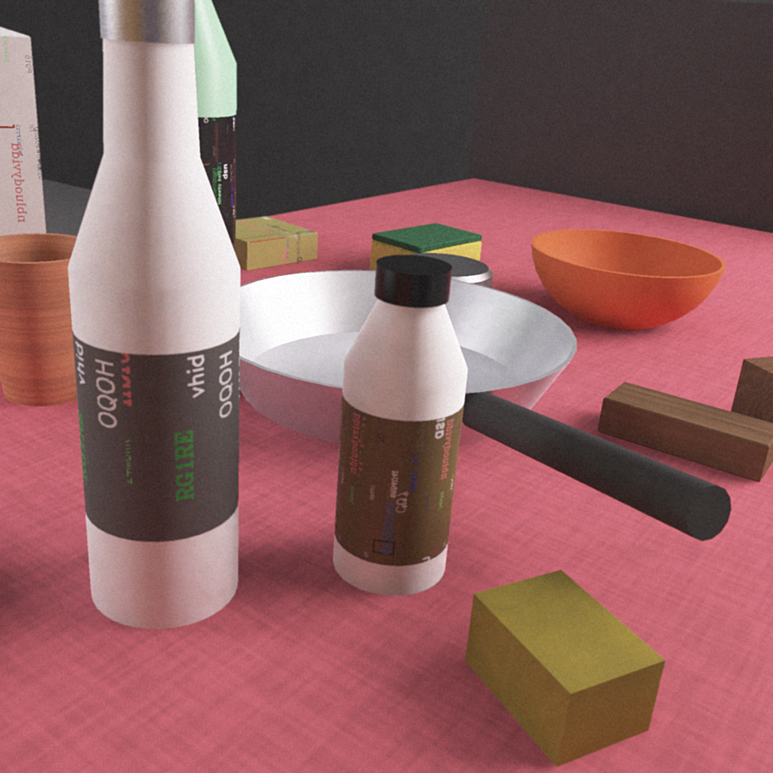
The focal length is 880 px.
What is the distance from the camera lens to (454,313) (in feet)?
2.185

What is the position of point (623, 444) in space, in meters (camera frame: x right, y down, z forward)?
(0.142, 0.035, 0.529)

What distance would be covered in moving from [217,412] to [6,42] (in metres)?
0.352

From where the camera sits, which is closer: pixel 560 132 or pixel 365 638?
pixel 365 638

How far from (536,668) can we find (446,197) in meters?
1.000

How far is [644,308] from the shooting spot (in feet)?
2.269

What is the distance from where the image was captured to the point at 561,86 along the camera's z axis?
1272 millimetres

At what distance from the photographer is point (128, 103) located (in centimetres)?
28.3

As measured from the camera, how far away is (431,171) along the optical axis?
334.5 centimetres

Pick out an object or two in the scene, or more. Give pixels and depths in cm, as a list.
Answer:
- bottle (156, 338): 29.9 cm

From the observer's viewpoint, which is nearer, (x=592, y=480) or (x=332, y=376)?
(x=592, y=480)

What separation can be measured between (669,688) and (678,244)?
1.776 ft

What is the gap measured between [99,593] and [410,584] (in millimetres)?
126

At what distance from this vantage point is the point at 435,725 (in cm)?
30.8

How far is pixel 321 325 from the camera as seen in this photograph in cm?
66.1

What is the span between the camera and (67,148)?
4.380 meters

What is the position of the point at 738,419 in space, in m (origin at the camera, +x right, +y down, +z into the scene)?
(0.207, 0.019, 0.518)
